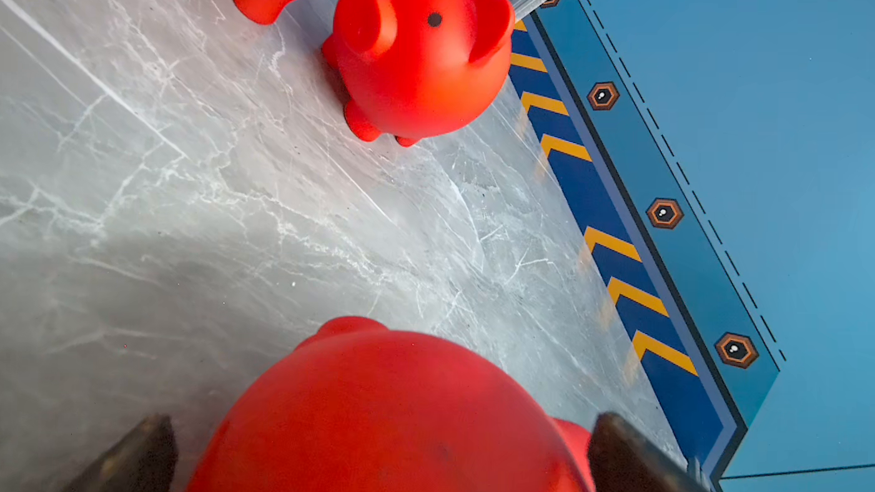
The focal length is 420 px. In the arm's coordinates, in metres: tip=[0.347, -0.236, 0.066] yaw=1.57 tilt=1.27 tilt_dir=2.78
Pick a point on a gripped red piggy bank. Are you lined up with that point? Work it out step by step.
Gripped red piggy bank: pixel (416, 46)
Where the gripper would land if it went straight down: (385, 437)
Gap right in the picture ≈ 0.025 m
Gap up in the picture ≈ 0.166 m
Picture right, in the arm's axes = (cos(yaw), sin(yaw)) = (cos(1.57), sin(1.57)) = (0.001, 1.000)
Picture up, in the arm's axes = (-sin(yaw), cos(yaw)) = (-1.000, 0.001)
Move = gap right · picture right + gap up · picture up = 0.025 · (0.001, 1.000) + 0.166 · (-1.000, 0.001) = (-0.166, 0.025) m
Goal = tip + move = (0.347, -0.236) + (-0.166, 0.025) = (0.181, -0.211) m
Length of the move = √((-0.166)² + 0.025²) = 0.168 m
Lined up (within 0.02 m)? 0.168 ≥ 0.02, so no
